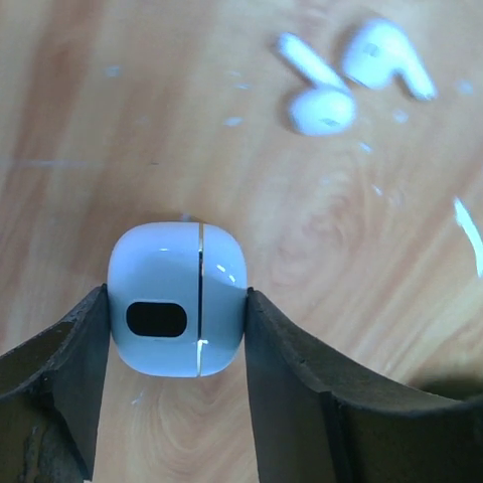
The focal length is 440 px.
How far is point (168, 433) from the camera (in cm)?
19.2
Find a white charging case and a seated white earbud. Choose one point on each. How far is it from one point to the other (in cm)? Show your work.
White charging case: pixel (176, 274), depth ≈ 13.1 cm
Seated white earbud: pixel (380, 55), depth ≈ 12.6 cm
Difference across the image ≈ 8.8 cm
Depth difference = 13.1 - 12.6 = 0.5 cm
Distance = √(difference across the image² + depth difference²) = √(8.8² + 0.5²) = 8.8 cm
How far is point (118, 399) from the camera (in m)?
0.18
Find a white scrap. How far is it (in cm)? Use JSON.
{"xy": [464, 216], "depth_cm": 15.6}
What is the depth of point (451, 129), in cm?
14.3
